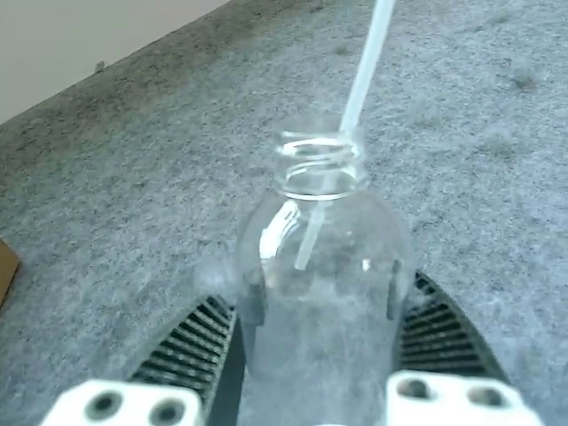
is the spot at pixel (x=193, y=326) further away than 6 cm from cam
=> Yes.
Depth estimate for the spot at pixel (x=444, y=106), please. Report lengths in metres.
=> 0.307 m.
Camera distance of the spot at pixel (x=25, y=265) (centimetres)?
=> 26.6 cm.
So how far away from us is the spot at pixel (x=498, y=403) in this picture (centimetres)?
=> 7.3 cm.
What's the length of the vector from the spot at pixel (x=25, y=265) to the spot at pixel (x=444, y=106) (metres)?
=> 0.319 m.
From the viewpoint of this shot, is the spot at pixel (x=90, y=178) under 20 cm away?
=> No.
